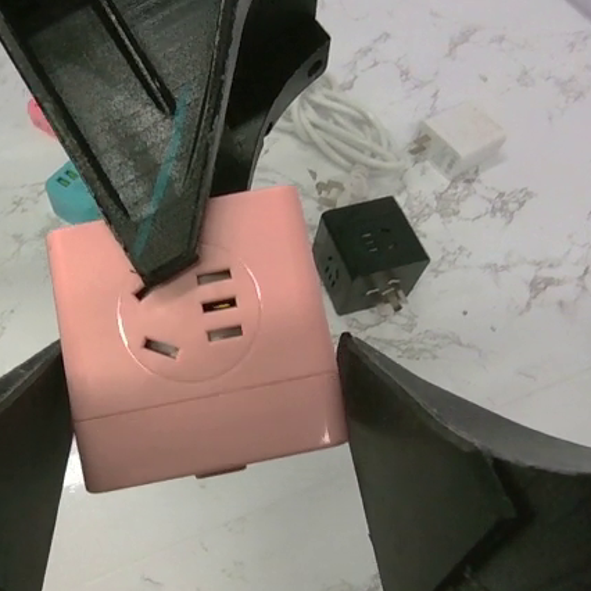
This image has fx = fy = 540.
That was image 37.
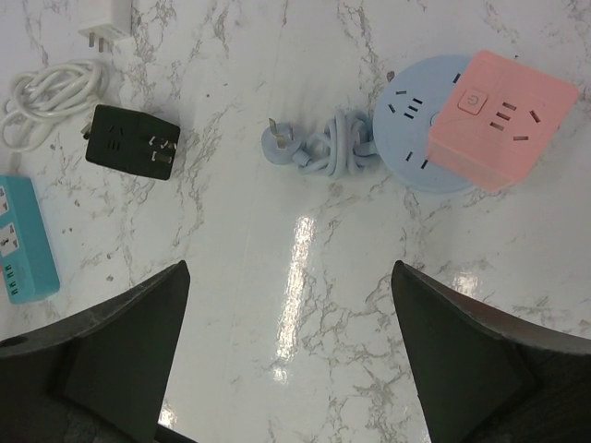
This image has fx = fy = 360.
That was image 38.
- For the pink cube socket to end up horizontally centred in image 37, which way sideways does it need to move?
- Right
